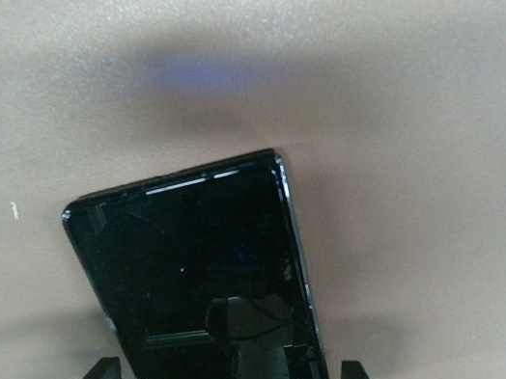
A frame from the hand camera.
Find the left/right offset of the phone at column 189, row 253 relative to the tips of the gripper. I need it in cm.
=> 1.2 cm to the left.
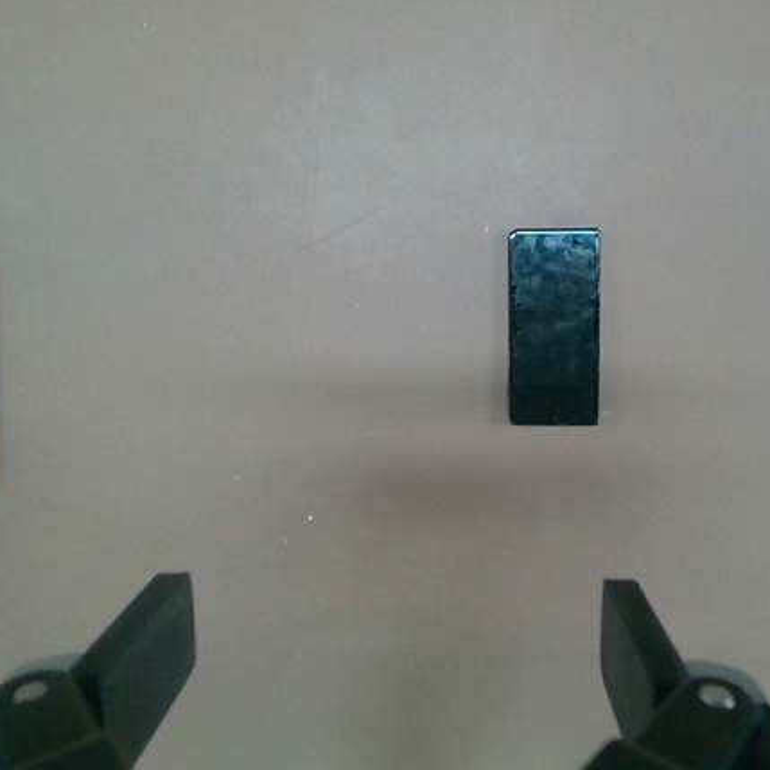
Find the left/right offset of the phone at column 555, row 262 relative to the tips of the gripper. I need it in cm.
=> 9.7 cm to the right.
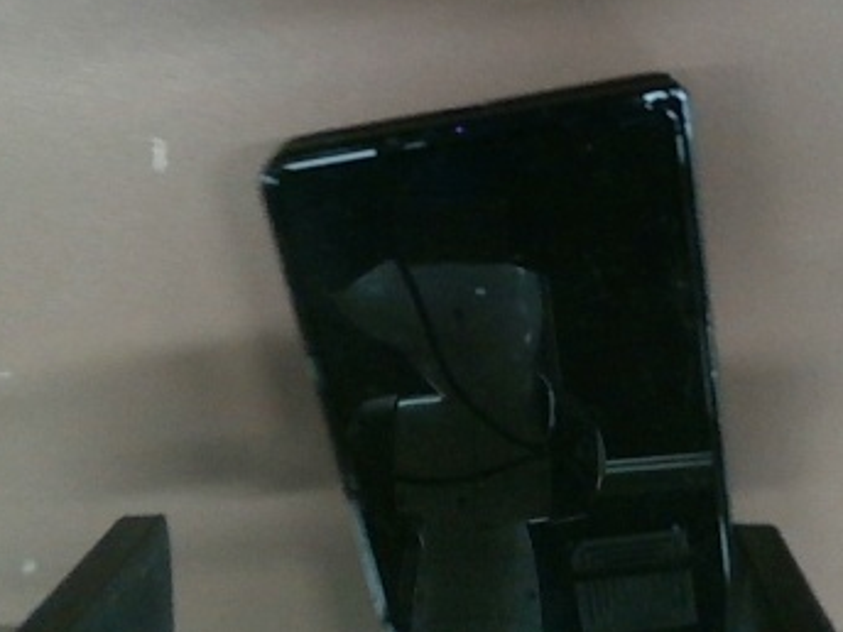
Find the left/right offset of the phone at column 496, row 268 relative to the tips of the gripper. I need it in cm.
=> 0.7 cm to the right.
